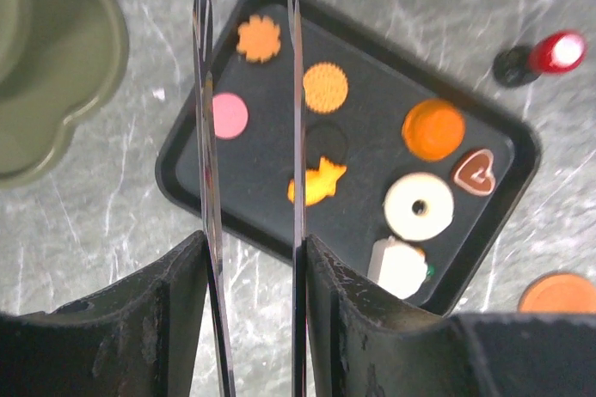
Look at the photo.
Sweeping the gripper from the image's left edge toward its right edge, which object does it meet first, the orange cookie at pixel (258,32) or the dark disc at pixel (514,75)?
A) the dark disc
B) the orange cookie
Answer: B
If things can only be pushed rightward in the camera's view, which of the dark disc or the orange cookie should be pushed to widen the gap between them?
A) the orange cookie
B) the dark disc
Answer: B
